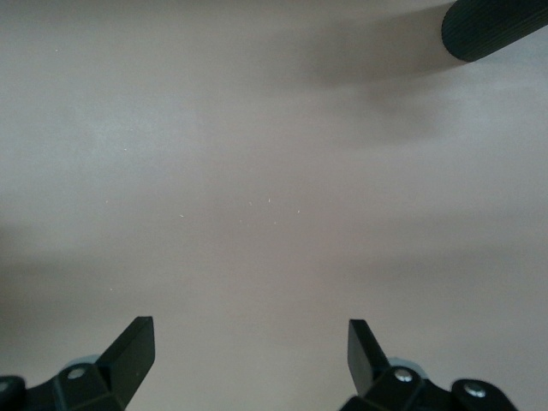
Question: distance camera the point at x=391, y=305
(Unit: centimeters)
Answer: 58.2

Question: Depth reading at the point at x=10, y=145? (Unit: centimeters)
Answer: 55.4

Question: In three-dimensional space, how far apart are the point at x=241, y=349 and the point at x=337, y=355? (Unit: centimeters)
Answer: 17.4

